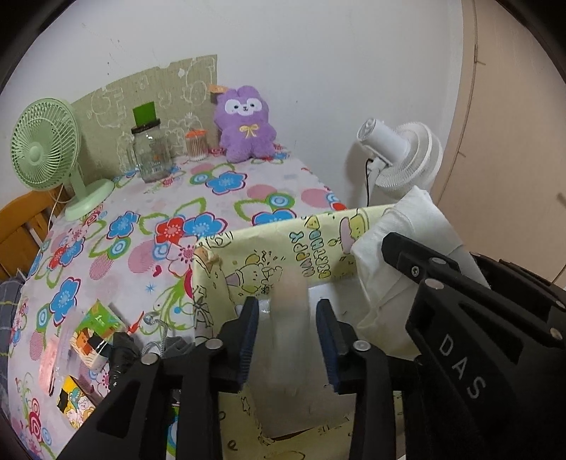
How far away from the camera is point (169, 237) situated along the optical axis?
0.958 ft

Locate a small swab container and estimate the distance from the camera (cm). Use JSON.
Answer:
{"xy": [196, 145], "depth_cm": 46.2}

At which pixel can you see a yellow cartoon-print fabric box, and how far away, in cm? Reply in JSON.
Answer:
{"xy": [269, 247], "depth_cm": 16.4}

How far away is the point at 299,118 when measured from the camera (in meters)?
0.582

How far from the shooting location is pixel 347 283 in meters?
0.220

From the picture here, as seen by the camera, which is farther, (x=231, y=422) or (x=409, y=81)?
(x=409, y=81)

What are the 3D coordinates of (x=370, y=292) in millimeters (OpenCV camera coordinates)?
(56, 29, 132)

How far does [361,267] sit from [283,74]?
0.600 meters

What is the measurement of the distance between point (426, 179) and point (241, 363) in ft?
2.128

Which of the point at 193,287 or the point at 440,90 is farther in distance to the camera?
the point at 440,90

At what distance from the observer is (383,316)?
0.121 meters

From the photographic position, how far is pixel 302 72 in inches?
18.79

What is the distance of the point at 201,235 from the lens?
294 mm

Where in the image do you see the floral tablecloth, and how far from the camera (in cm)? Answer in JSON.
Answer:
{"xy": [142, 219], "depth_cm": 32.4}

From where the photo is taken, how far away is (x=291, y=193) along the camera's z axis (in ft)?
1.223

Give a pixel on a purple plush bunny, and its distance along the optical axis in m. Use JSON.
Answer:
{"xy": [246, 124], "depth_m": 0.433}

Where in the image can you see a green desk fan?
(46, 148)

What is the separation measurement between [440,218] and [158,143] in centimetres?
50.6

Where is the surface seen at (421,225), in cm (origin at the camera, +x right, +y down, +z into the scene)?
(7.6, -1.2, 10.4)

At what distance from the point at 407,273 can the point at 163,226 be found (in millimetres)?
337

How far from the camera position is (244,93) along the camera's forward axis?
0.446 m

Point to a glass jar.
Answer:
(150, 151)
